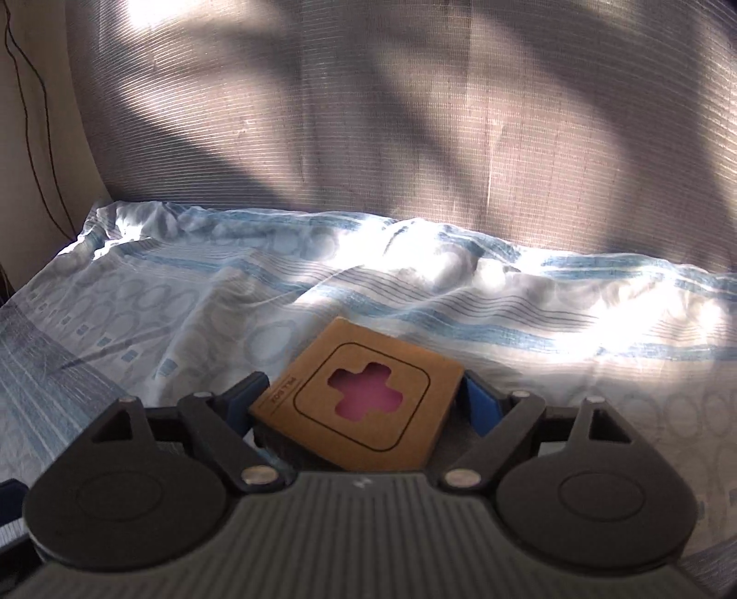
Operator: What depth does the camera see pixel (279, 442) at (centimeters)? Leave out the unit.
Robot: 10.4
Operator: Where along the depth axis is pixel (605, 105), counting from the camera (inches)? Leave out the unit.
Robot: 6.1
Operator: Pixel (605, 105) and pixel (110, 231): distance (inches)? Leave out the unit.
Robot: 18.6
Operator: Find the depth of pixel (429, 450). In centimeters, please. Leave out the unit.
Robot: 9.9
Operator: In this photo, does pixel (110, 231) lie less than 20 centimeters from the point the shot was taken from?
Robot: No
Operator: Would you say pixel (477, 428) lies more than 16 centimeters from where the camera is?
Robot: No
